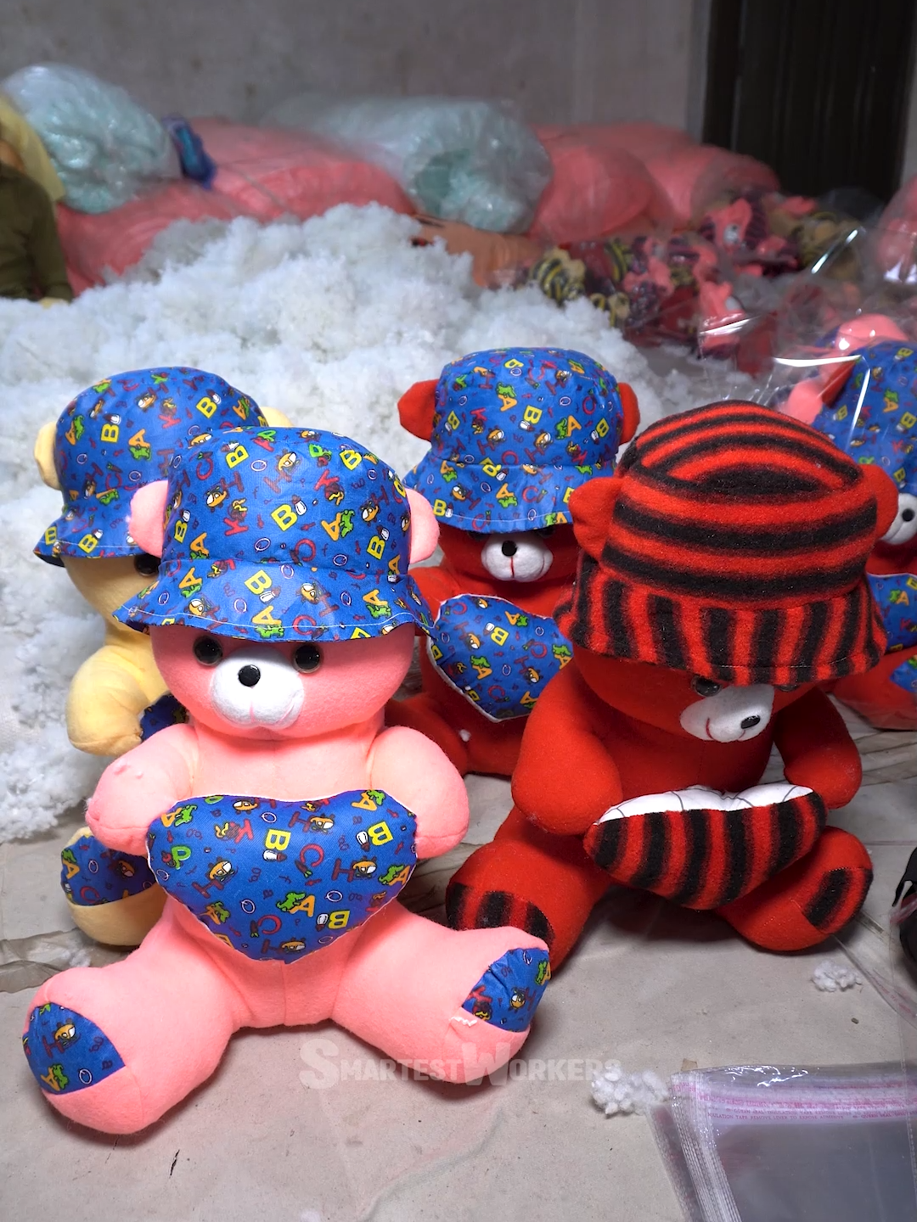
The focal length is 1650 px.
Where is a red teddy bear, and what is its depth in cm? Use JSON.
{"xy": [700, 692], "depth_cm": 89.7}
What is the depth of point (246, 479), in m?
0.874
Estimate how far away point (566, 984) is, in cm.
100.0
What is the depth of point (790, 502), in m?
0.856
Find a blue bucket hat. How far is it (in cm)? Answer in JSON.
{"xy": [284, 543], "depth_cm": 86.9}
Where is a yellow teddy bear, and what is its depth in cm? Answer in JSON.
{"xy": [117, 572], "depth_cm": 107.0}
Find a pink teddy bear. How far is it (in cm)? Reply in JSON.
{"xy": [244, 781], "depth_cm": 89.8}
